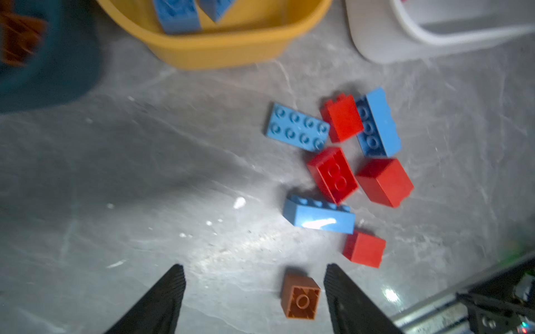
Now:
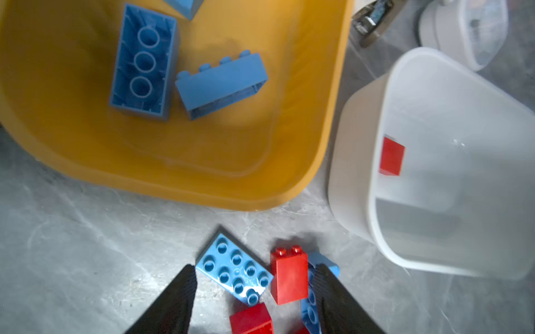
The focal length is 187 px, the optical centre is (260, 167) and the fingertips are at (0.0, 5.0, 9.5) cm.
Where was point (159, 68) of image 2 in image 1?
out of view
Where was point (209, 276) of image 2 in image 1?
[279, 138]
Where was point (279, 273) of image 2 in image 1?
[333, 117]
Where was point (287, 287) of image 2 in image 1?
[344, 126]
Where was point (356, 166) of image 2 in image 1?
out of view
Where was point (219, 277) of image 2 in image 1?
[287, 136]
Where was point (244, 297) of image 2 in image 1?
[312, 146]
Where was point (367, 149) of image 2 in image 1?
out of view
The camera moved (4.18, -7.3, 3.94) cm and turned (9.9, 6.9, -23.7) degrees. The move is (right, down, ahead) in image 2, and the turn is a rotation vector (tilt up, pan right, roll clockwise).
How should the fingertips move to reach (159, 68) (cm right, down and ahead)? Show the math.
Same point in image 1: out of view, so can't triangulate
Depth ~ 13.5 cm
Right of the camera ~ -7.3 cm
Down from the camera ~ -6.7 cm
From the fingertips = (right, down, depth) - fingertips = (-7.3, -6.7, 13.5) - (0.0, 5.0, 9.5) = (-7.3, -11.7, 4.0) cm
Is that point where the fingertips would close? no
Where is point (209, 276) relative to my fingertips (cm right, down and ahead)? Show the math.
Same point in image 1: (279, 138)
Lens distortion: small, but non-square pixels can throw off triangulation
Depth ~ 15.4 cm
Right of the camera ~ -4.2 cm
Down from the camera ~ 8.4 cm
From the fingertips = (right, down, depth) - fingertips = (-4.2, 8.4, 15.4) - (0.0, 5.0, 9.5) = (-4.2, 3.4, 5.9) cm
Is that point where the fingertips would close? no
